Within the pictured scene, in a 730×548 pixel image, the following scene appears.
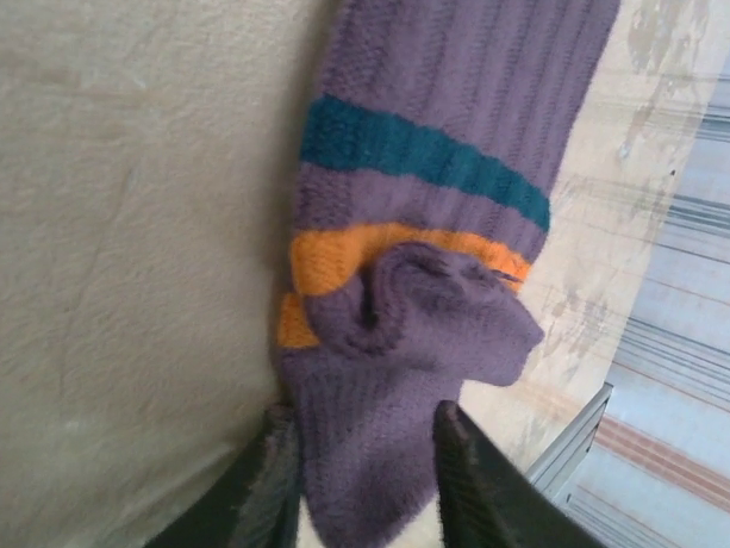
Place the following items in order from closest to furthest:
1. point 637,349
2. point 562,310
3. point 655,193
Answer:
point 562,310 → point 655,193 → point 637,349

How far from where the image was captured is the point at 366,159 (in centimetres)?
6.9

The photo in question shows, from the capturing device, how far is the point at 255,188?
0.233 feet

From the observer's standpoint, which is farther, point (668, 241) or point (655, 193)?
point (668, 241)

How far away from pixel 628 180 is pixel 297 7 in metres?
0.223

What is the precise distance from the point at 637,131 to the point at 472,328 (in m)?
0.181

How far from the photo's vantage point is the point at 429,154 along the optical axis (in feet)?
0.265

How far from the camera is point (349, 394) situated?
8.8cm

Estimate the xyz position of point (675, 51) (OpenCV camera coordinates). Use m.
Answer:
(0.150, -0.107, 0.221)

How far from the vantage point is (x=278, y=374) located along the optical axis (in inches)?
3.52

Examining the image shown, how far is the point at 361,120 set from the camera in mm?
68

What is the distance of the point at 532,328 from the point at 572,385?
215 millimetres

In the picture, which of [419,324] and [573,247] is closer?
[419,324]

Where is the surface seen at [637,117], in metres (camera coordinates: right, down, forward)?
(0.125, -0.072, 0.211)

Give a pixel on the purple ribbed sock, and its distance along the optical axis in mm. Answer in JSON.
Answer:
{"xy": [461, 92], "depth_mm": 81}

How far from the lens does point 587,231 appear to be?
0.213m

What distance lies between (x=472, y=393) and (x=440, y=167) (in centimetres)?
11.1

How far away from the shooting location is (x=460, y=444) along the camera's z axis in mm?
75
